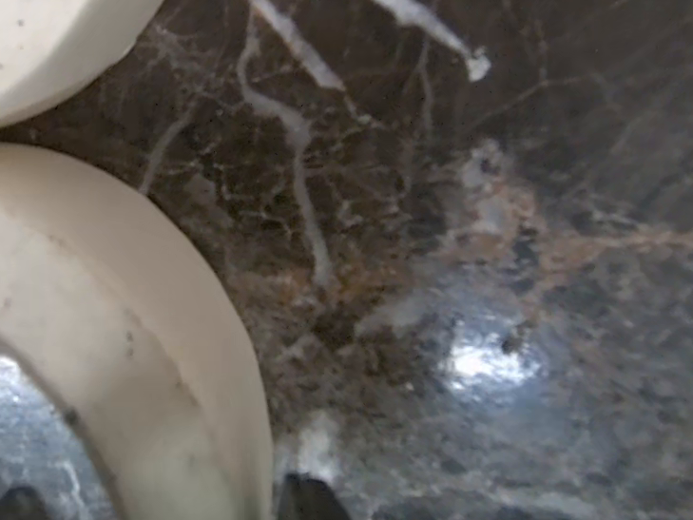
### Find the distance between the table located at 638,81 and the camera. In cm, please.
12.1 cm

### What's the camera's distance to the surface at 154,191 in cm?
12.1 cm

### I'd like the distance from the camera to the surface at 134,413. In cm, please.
8.9 cm

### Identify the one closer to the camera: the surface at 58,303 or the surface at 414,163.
The surface at 58,303

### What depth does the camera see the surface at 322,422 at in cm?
13.6 cm

